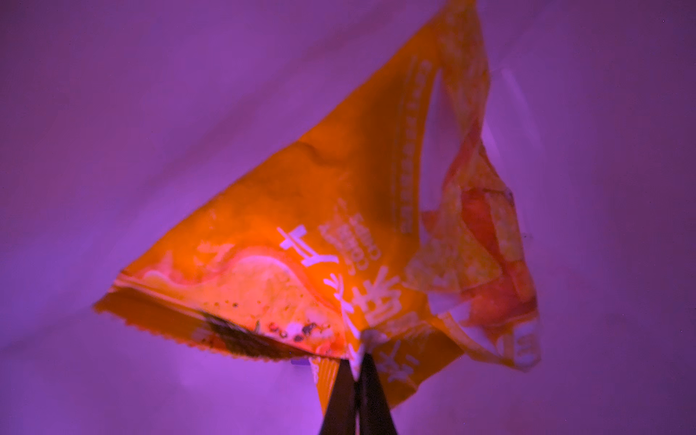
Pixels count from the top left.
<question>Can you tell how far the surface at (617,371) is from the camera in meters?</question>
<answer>0.204 m.</answer>
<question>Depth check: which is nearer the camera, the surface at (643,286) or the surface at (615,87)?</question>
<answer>The surface at (643,286).</answer>
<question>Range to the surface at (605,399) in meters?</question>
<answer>0.196 m.</answer>
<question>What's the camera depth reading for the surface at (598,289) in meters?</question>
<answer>0.234 m.</answer>
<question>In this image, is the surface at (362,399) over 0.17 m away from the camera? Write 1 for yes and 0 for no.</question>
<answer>0</answer>
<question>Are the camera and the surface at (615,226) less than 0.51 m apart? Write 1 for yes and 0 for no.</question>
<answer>1</answer>
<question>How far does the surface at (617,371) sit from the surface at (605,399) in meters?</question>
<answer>0.026 m.</answer>
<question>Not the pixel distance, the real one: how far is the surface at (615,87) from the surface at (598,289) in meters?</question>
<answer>0.231 m.</answer>
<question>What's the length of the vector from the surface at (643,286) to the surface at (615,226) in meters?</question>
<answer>0.062 m.</answer>
